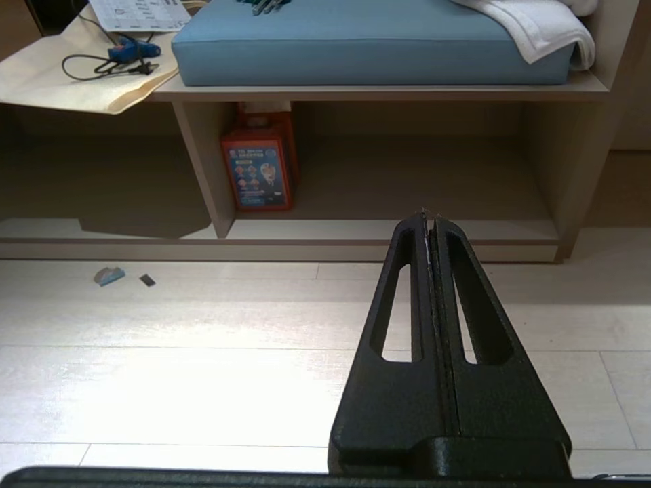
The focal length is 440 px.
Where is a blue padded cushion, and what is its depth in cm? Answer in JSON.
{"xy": [331, 41], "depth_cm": 76.3}
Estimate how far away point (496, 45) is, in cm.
76.4
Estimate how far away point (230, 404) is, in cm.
79.5
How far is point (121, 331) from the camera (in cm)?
91.7
